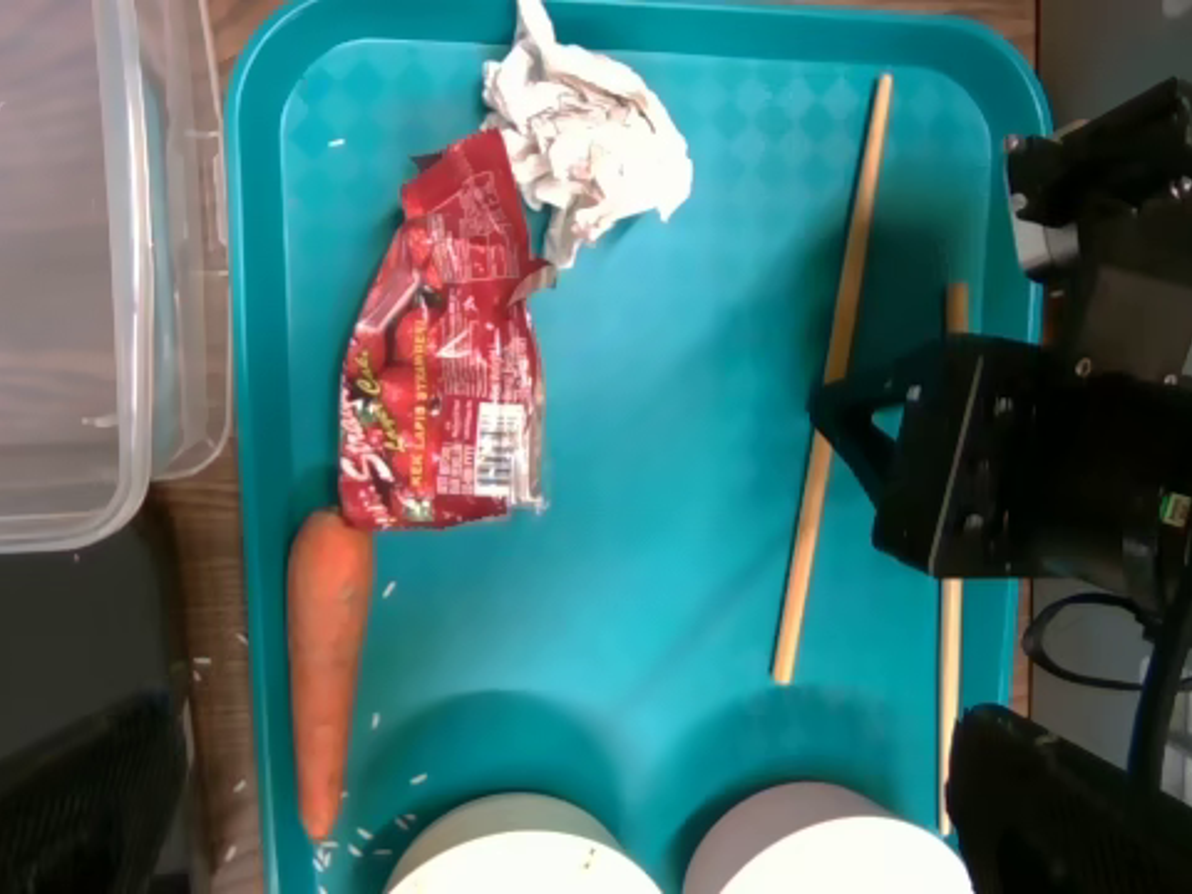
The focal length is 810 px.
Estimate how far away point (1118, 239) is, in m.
0.211
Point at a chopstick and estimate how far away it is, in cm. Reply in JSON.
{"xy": [845, 319], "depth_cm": 31.9}
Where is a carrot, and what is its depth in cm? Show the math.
Location: (331, 550)
Edges: (291, 674), (356, 674)
Size in the image = 356 - 291 = 65 px
Physical size ≈ 2.3 cm
Depth = focal length · physical size / size in the image = 810 · 2.3 / 65 = 28.7 cm
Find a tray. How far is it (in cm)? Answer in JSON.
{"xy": [574, 624], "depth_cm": 32.1}
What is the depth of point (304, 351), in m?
0.291
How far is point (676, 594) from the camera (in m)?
0.326
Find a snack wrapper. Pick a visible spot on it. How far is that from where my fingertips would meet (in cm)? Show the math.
Where the fingertips would meet: pixel (561, 735), depth ≈ 9.5 cm
Snack wrapper: pixel (443, 383), depth ≈ 28.1 cm
Ahead = object depth - fingertip depth = 28.1 - 9.5 = 18.6 cm
Right of the fingertips ≈ -4.3 cm
Down from the fingertips ≈ -5.7 cm
Straight-line distance = √(ahead² + right² + down²) = √(18.6² + (-4.3)² + (-5.7)²) = 19.9 cm
